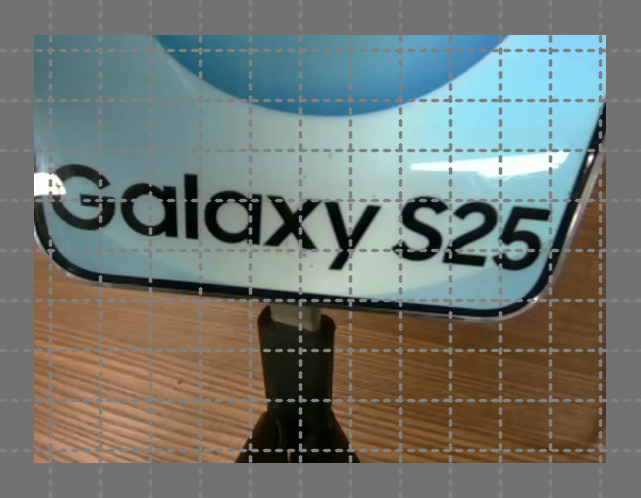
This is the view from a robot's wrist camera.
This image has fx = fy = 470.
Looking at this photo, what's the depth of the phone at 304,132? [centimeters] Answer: about 5.5 cm
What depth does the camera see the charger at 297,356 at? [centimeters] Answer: about 7.7 cm
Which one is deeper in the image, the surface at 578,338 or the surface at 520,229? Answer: the surface at 578,338
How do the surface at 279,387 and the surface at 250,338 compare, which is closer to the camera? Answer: the surface at 279,387
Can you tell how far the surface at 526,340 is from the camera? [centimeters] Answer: about 26.2 cm
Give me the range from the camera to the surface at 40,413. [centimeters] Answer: about 35.2 cm
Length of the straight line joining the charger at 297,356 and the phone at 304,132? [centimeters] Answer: about 3.8 cm
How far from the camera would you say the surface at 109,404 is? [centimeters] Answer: about 33.5 cm
